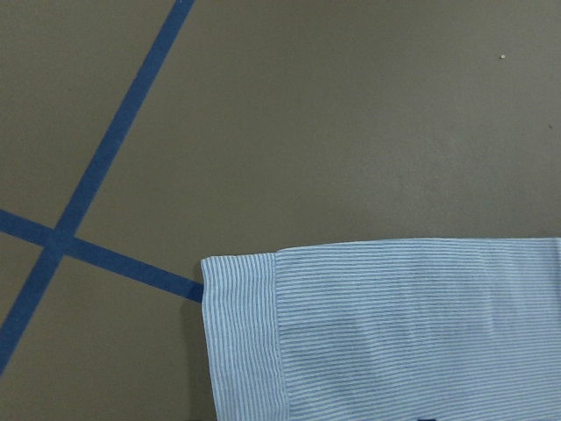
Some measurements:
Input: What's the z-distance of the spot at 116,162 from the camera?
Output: I'd say 0.222 m.
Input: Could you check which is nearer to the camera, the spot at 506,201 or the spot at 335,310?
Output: The spot at 335,310 is closer to the camera.
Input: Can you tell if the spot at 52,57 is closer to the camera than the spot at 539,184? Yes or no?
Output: yes
